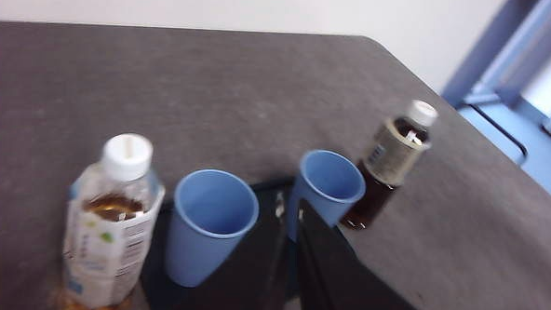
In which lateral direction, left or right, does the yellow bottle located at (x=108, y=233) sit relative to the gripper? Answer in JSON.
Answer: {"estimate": "left"}
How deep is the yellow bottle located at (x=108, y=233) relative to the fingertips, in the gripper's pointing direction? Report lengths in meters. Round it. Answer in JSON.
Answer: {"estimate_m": 0.15}
